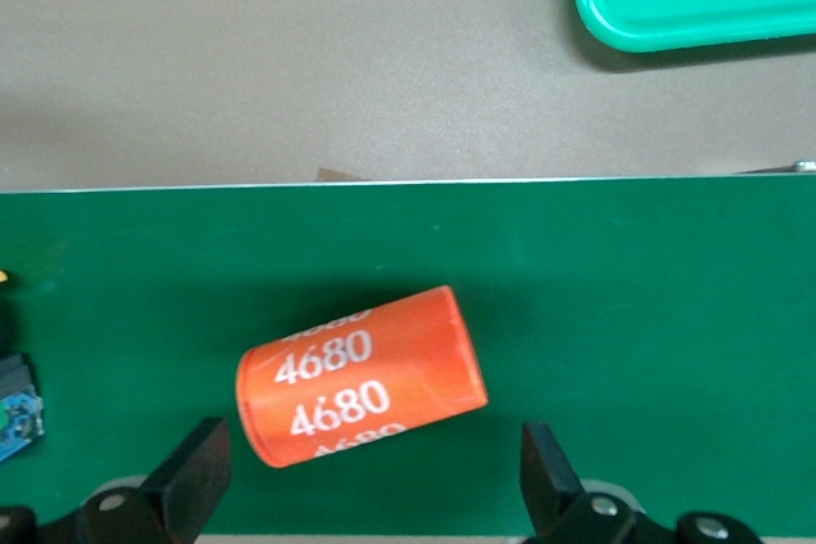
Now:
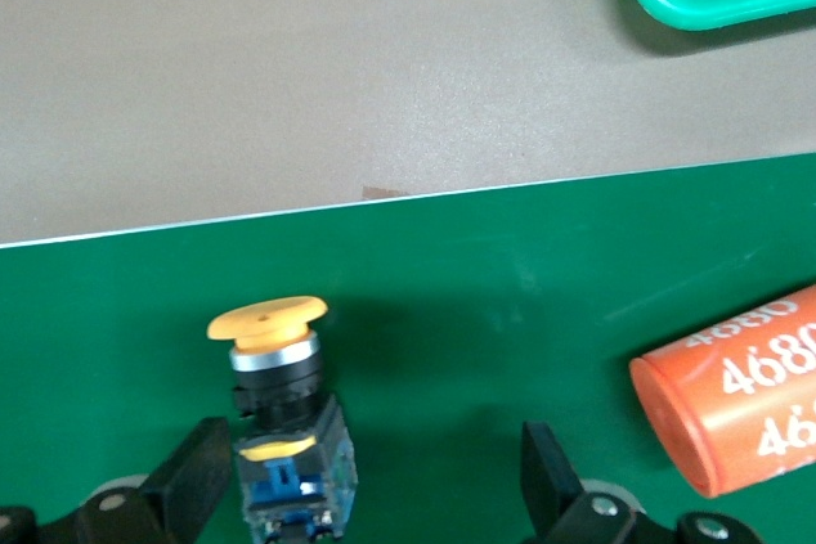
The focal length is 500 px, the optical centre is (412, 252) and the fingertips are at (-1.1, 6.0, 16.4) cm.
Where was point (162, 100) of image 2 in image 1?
[135, 68]
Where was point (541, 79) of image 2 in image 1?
[491, 82]
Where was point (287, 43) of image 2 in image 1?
[257, 25]
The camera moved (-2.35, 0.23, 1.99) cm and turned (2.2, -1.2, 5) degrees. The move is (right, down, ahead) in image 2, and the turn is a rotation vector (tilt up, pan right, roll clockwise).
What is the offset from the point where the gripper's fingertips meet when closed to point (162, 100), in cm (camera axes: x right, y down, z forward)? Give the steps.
Match in image 1: (135, 68)
Lens distortion: small
Corrected for the turn = (135, 68) rotated by (-2.2, 1.2, -5) degrees = (138, 115)
Shift in x = 138 - 162 = -24 px
Pixels from centre = 138 - 412 = -274 px
Depth = (focal length · move right - pixels from centre · move ahead) / shift = (500 · (-2.35) - (-274) · 1.99) / (-24) = (-1175 - (-545.26)) / (-24) = -629.74 / (-24) = 26.2 cm
Right of the camera ≈ -13.2 cm
Down from the camera ≈ -8.0 cm
Offset = (right, down, depth) - fingertips = (-13.2, -8.0, 26.2) - (-1.1, 6.0, 16.4) = (-12.1, -14.0, 9.8) cm
Would the fingertips close on that exact spot? no
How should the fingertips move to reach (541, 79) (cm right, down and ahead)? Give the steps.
Match in image 1: (491, 82)
Lens distortion: small
Corrected for the turn = (491, 82) rotated by (-2.2, 1.2, -5) degrees = (487, 96)
Shift in x = 487 - 541 = -54 px
Pixels from centre = 487 - 412 = 75 px
Depth = (focal length · move right - pixels from centre · move ahead) / shift = (500 · (-2.35) - 75 · 1.99) / (-54) = (-1175 - 149.25) / (-54) = -1324.25 / (-54) = 24.5 cm
Right of the camera = (x - centre x) · depth / focal length = (541 - 412) · 24.5 / 500 = 6.3 cm
Down from the camera = (y - centre y) · depth / focal length = (79 - 252) · 24.5 / 500 = -8.5 cm
Offset = (right, down, depth) - fingertips = (6.3, -8.5, 24.5) - (-1.1, 6.0, 16.4) = (7.4, -14.5, 8.1) cm
Would the fingertips close on that exact spot? no
